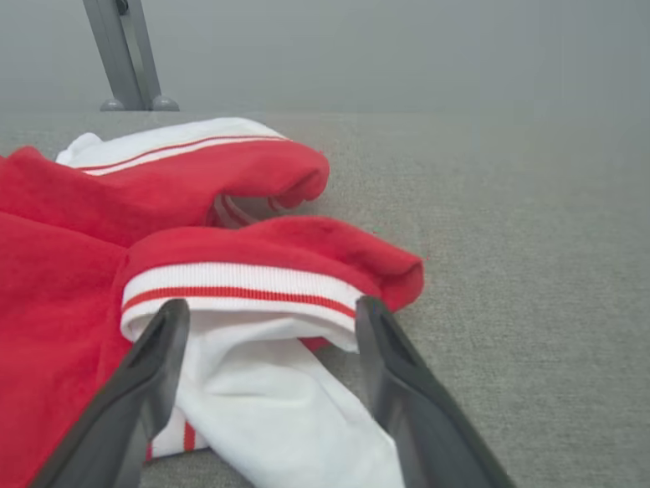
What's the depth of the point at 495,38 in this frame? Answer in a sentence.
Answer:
The depth of the point at 495,38 is 535 millimeters.
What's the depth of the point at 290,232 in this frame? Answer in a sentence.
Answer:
The depth of the point at 290,232 is 145 millimeters.
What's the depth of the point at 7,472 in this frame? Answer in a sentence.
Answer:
The depth of the point at 7,472 is 118 millimeters.
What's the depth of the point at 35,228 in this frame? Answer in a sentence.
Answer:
The depth of the point at 35,228 is 150 millimeters.
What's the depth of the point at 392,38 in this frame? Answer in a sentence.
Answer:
The depth of the point at 392,38 is 528 millimeters.
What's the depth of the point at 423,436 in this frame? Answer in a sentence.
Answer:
The depth of the point at 423,436 is 71 millimeters.
